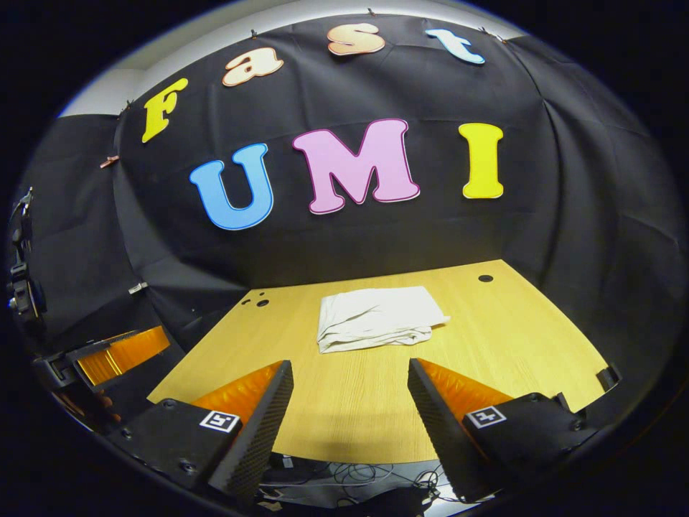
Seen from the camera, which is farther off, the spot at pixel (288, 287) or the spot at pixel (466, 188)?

the spot at pixel (288, 287)

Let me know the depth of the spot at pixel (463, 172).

0.646m

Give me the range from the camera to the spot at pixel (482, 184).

0.652m

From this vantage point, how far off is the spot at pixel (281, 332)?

0.673m

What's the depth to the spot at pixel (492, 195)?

0.666m

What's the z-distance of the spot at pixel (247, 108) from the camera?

0.596m

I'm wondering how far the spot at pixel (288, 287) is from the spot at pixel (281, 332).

0.334m

